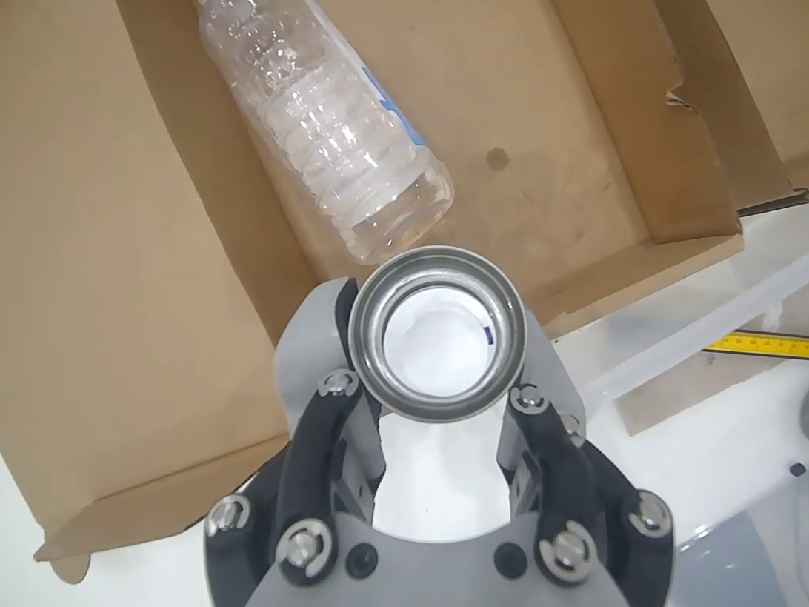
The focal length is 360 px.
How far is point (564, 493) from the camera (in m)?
0.070
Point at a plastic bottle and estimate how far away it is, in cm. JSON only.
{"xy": [315, 104], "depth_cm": 15.8}
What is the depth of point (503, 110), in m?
0.213
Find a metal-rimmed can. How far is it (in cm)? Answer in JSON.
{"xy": [437, 343], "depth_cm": 10.3}
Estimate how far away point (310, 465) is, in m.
0.077
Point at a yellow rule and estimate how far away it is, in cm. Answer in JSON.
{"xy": [773, 343], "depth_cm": 21.7}
